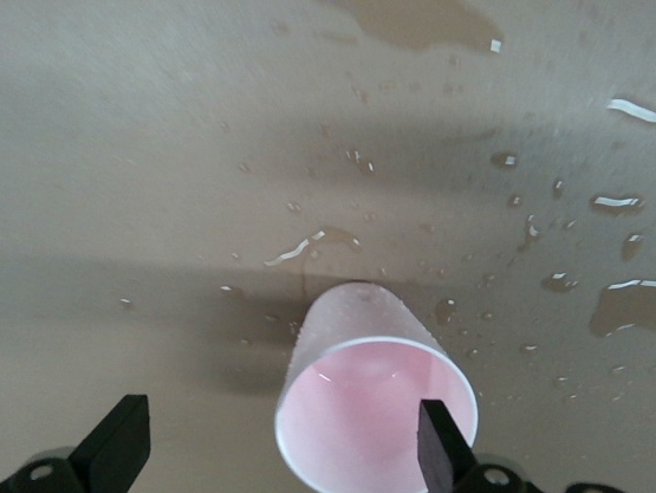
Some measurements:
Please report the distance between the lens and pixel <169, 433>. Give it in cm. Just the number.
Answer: 27.0
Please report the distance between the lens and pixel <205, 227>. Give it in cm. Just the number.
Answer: 23.4
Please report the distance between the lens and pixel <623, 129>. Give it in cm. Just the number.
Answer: 23.0
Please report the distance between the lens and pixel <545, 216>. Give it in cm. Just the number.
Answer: 24.1
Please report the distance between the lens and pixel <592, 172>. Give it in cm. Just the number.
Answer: 23.5
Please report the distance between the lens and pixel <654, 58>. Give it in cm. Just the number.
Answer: 22.1
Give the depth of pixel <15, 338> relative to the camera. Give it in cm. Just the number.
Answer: 24.8
